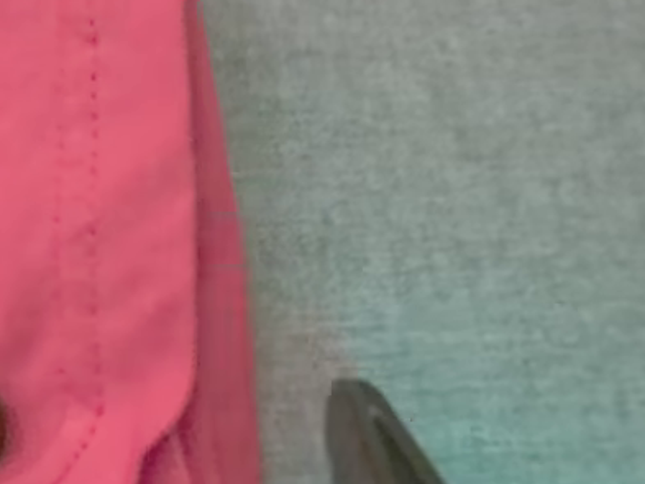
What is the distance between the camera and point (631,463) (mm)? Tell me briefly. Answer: The camera is 106 millimetres from point (631,463).
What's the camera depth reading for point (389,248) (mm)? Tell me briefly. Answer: Approximately 113 millimetres.
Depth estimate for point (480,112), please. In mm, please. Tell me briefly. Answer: It's about 126 millimetres away.
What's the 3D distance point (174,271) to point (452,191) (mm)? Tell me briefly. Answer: Looks like 42 millimetres.
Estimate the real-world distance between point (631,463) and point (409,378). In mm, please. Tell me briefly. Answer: Estimated: 28 millimetres.
